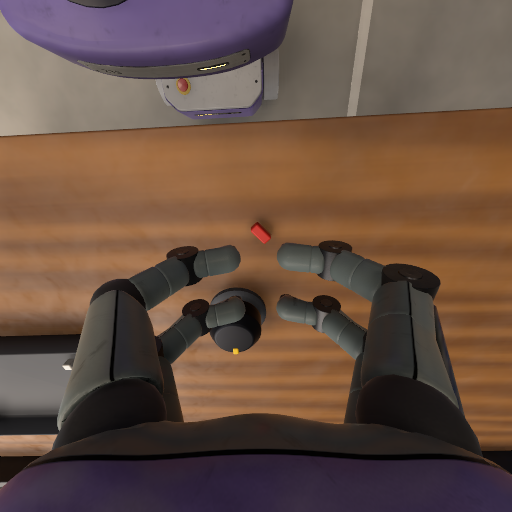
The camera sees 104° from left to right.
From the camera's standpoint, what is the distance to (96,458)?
0.028 meters

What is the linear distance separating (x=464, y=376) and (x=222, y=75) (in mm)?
938

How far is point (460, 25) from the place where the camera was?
29.85 inches

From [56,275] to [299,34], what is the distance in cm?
111.7

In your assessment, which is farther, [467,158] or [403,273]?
[467,158]

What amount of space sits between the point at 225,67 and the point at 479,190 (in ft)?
0.991

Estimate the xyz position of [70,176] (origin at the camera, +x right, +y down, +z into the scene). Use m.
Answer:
(-0.161, -0.069, 0.172)

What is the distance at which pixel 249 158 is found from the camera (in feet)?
0.540

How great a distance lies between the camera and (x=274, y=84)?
2.433 feet

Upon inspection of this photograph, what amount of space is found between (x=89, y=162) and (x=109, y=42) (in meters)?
0.140

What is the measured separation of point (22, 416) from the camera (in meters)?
0.350

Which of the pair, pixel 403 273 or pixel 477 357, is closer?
pixel 403 273

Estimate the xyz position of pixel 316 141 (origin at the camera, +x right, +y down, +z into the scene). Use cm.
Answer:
(4.9, -9.2, 15.9)

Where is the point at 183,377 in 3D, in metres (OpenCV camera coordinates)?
(-0.111, 0.186, 0.302)

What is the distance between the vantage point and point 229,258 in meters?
0.104

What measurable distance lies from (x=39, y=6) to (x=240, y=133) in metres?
0.241

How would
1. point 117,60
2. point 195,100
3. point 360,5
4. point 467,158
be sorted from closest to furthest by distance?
1. point 467,158
2. point 117,60
3. point 195,100
4. point 360,5

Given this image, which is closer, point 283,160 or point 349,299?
point 283,160

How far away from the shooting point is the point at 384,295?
0.066m

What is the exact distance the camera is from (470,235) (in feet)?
0.637

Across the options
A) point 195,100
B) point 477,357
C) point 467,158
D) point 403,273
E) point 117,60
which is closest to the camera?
point 403,273

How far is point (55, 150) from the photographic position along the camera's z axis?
0.163 meters

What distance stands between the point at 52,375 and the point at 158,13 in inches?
18.75
